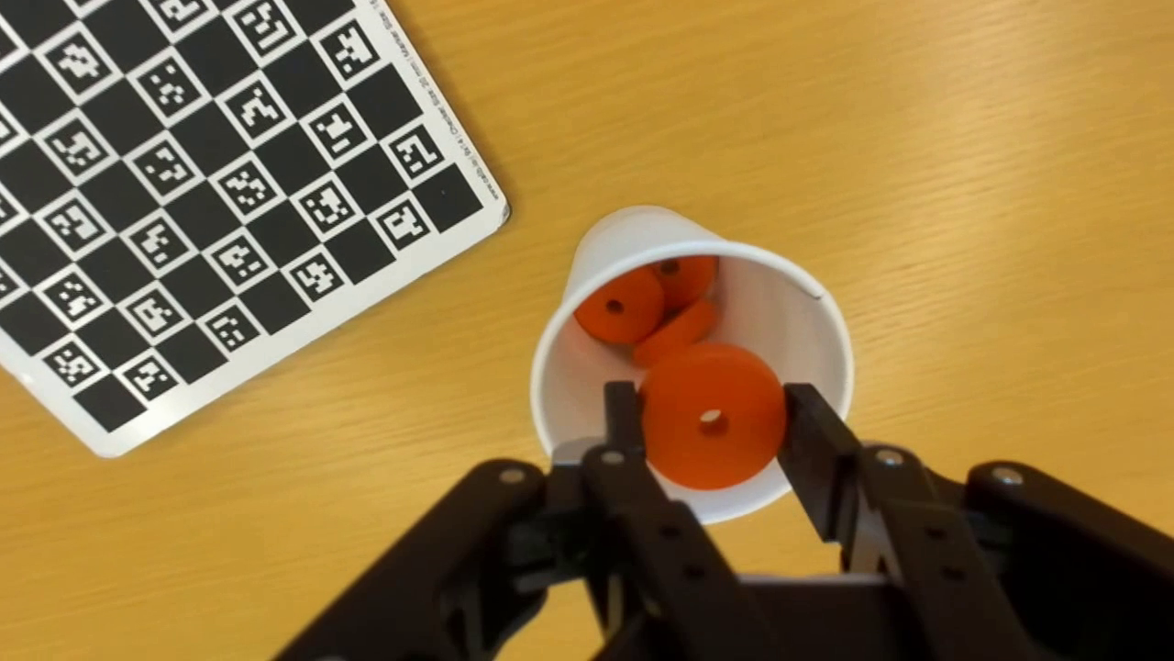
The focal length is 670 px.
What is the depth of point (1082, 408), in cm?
32.2
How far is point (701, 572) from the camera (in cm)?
8.9
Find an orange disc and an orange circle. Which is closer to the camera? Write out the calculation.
Orange disc: pixel (711, 388), depth ≈ 16.2 cm
Orange circle: pixel (686, 274), depth ≈ 26.2 cm
Comparison: 16.2 < 26.2
Closer: orange disc
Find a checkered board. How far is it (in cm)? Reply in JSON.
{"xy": [246, 180], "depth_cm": 24.5}
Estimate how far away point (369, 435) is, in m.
0.304
